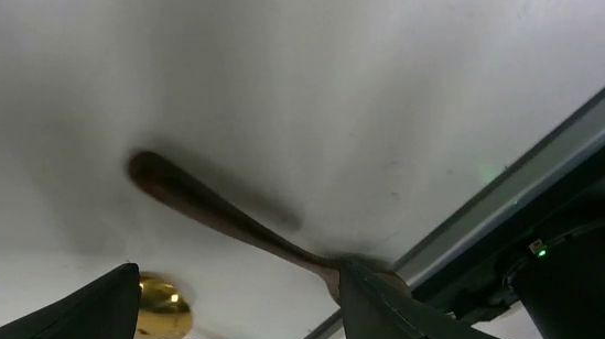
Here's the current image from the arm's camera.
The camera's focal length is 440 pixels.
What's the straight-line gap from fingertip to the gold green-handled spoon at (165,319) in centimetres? 5.7 cm in a straight line.
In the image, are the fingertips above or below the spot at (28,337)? In the image, the fingertips are above the spot at (28,337).
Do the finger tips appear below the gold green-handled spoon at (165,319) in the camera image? No.
